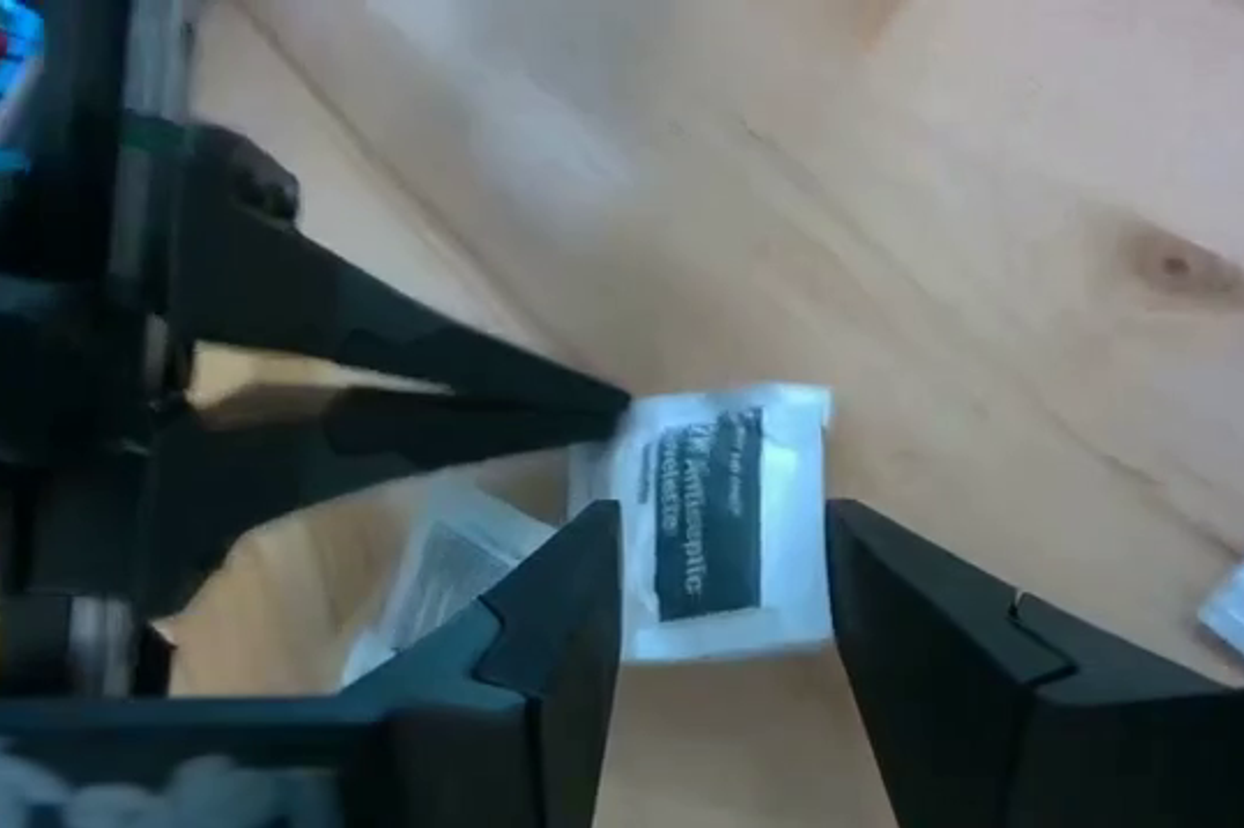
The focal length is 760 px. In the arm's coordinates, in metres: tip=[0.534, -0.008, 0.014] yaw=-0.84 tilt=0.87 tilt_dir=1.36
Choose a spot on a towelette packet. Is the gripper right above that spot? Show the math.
Towelette packet: pixel (715, 521)
Going straight down, the gripper lands at: (769, 549)
Error right in the image ≈ -0.008 m
Error up in the image ≈ 0.005 m
Image right, in the arm's axes = (cos(yaw), sin(yaw)) = (cos(-0.84), sin(-0.84)) = (0.667, -0.745)
Image up, in the arm's axes = (-sin(yaw), cos(yaw)) = (0.745, 0.667)
Move = error right × image right + error up × image up = -0.008 × (0.667, -0.745) + 0.005 × (0.745, 0.667) = (-0.002, 0.009) m
Goal = tip + move = (0.534, -0.008) + (-0.002, 0.009) = (0.532, 0.001) m
Distance to move = √((-0.002)² + 0.009²) = 0.009 m
Lined up (within 0.02 m)? 0.009 < 0.02, so yes
